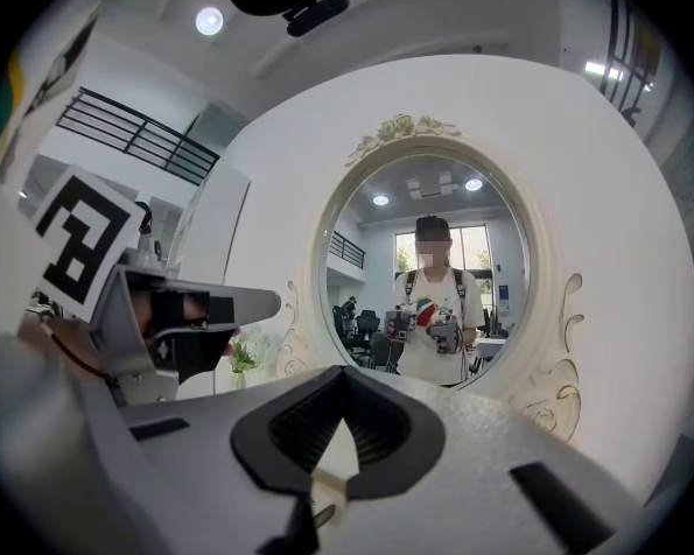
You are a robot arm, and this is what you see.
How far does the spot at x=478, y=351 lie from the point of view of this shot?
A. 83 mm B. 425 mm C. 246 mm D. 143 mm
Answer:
C
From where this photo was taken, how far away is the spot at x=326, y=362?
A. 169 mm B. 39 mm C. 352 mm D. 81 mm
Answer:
C
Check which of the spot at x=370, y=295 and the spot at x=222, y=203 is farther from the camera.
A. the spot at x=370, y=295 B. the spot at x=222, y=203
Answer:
B
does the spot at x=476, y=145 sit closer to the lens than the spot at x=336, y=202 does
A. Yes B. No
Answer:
A
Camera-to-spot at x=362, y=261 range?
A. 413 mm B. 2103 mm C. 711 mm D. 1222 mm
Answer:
A
